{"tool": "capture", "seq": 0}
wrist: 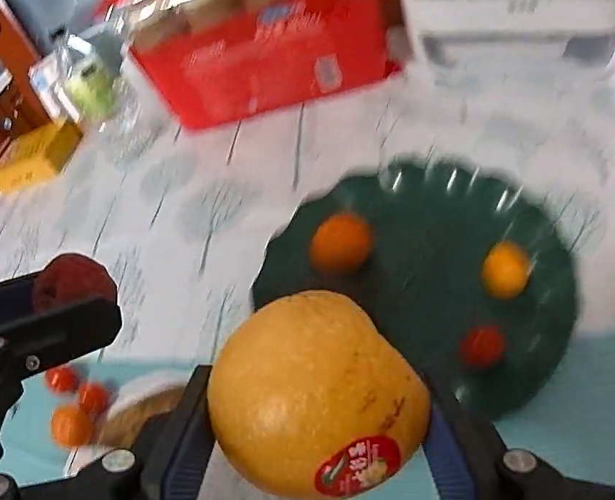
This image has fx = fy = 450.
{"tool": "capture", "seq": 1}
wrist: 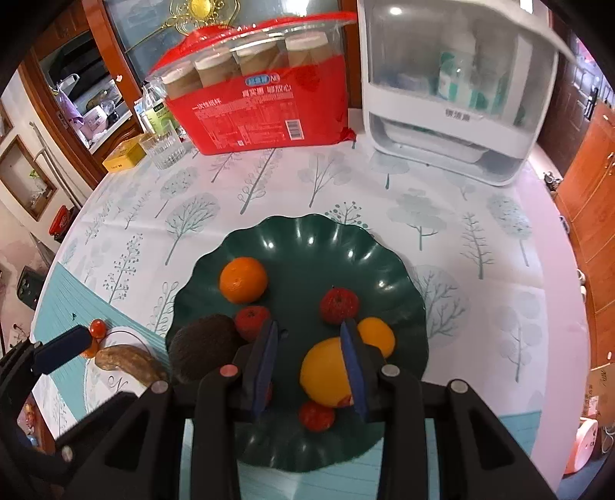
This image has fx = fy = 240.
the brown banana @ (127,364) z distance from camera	18.1 cm.
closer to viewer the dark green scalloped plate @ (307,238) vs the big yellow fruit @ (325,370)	The big yellow fruit.
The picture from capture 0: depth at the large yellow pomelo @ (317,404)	8.8 cm.
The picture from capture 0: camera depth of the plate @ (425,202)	36.3 cm.
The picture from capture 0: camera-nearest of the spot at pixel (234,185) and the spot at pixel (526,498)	The spot at pixel (526,498).
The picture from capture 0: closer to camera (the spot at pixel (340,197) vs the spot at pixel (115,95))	The spot at pixel (340,197).
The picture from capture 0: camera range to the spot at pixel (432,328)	30.0 cm.
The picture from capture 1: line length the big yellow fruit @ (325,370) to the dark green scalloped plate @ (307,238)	13.5 cm.
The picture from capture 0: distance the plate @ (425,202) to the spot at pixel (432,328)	11.5 cm.
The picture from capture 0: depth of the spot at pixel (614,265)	28.4 cm.
